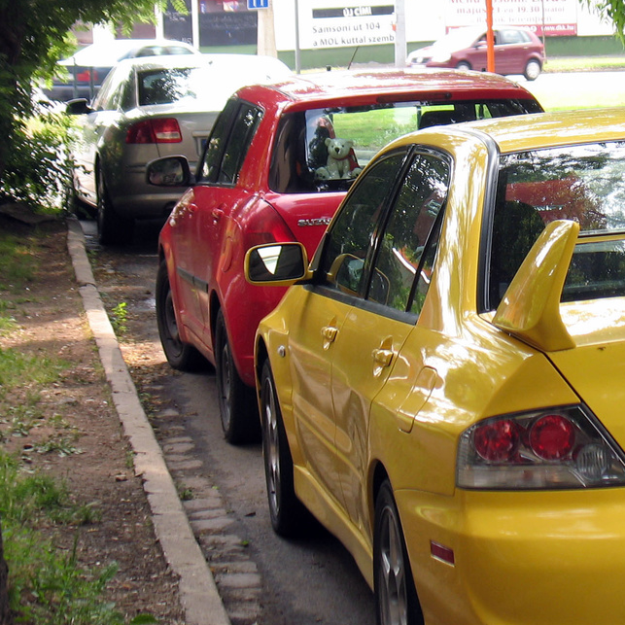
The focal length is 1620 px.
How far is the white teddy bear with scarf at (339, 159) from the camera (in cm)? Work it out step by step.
Opposite edges: (339, 137), (339, 180)
Real size ≈ 21.0 cm
Apparent size = 180 - 137 = 43 px
Depth = focal length × real size / apparent size = 1620 × 21.0 / 43 = 791.2 cm
